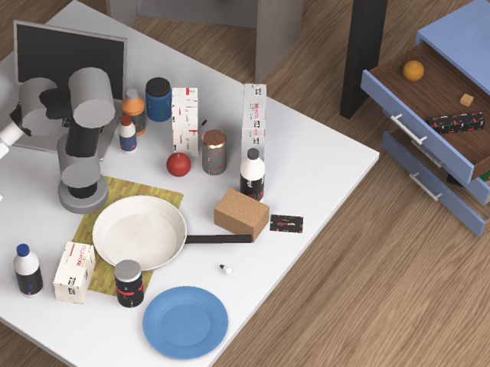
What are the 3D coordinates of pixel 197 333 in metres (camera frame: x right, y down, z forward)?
(-0.116, 0.365, 2.688)

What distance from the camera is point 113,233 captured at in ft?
9.426

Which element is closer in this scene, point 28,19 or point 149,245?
point 149,245

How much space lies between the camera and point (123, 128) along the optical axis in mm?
2975

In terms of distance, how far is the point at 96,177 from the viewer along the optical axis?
2826 millimetres

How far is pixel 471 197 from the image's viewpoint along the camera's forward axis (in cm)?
379.9

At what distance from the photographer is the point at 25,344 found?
11.235 ft

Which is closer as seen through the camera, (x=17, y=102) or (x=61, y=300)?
(x=61, y=300)

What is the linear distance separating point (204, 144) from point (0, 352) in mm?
1019

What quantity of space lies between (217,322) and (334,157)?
628 millimetres

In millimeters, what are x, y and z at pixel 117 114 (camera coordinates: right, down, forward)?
(-360, -195, 3128)

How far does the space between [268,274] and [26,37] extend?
38.40 inches

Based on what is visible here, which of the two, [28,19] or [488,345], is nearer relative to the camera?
[488,345]

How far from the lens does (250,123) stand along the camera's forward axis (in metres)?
2.843

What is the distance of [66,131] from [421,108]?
1154 millimetres

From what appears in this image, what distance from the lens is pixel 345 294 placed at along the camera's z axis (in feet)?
11.683

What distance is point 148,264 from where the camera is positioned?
9.233 feet
